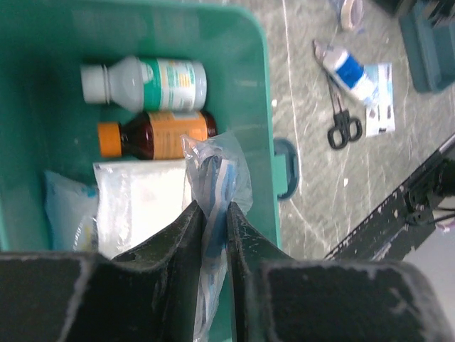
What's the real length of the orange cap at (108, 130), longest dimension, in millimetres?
About 28 millimetres
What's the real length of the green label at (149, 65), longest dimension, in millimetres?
About 40 millimetres
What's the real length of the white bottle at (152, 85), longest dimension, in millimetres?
About 98 millimetres
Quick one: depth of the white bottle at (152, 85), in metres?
About 0.224 metres
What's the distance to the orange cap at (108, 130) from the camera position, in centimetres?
About 22.2 centimetres
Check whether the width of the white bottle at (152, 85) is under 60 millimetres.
Yep
